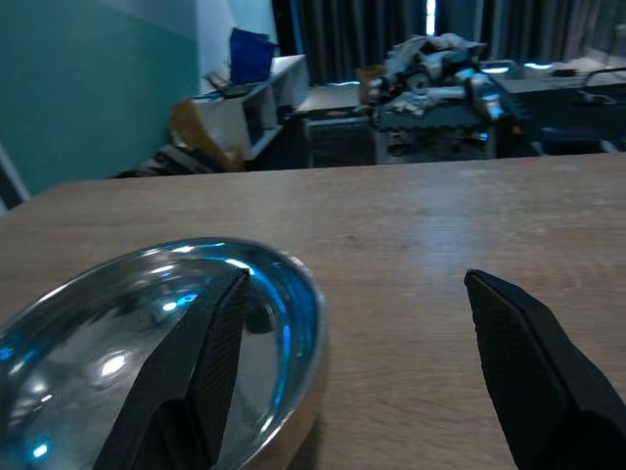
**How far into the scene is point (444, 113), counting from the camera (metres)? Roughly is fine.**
1.47

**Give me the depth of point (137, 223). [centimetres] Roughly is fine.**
40

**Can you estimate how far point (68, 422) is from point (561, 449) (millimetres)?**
211

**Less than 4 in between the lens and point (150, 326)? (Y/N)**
N

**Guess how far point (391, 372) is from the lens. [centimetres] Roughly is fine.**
20

